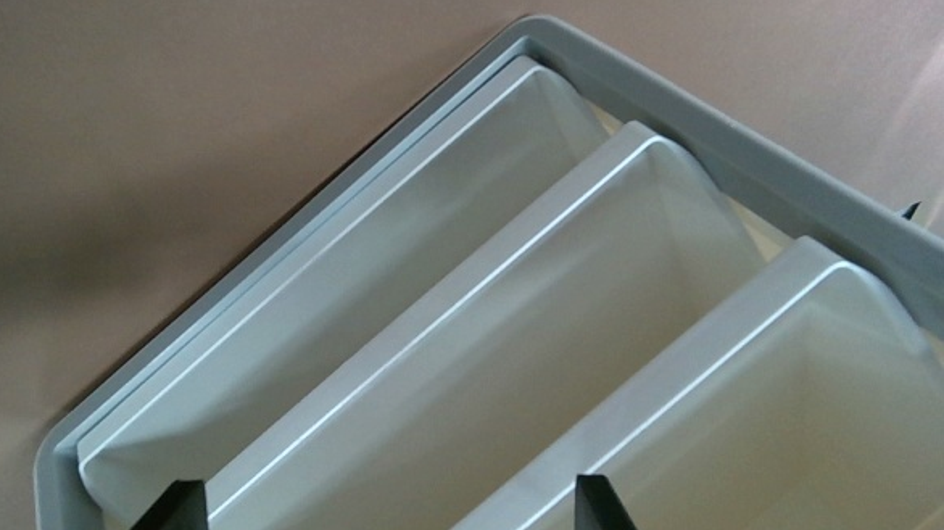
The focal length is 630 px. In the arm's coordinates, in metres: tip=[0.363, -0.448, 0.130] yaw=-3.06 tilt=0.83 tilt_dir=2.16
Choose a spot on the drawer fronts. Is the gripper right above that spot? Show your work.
Drawer fronts: pixel (445, 329)
Spot straight below the gripper: (243, 198)
Error right in the image ≈ 0.040 m
Error up in the image ≈ -0.004 m
Image right, in the arm's axes = (cos(yaw), sin(yaw)) = (cos(-3.06), sin(-3.06)) = (-0.997, -0.082)
Image up, in the arm's axes = (-sin(yaw), cos(yaw)) = (0.082, -0.997)
Move = error right × image right + error up × image up = 0.040 × (-0.997, -0.082) + (-0.004) × (0.082, -0.997) = (-0.040, 0.001) m
Target = tip + move = (0.363, -0.448) + (-0.040, 0.001) = (0.323, -0.447) m
Length of the move = √((-0.040)² + 0.001²) = 0.040 m
Lined up (within 0.02 m)? 0.040 ≥ 0.02, so no
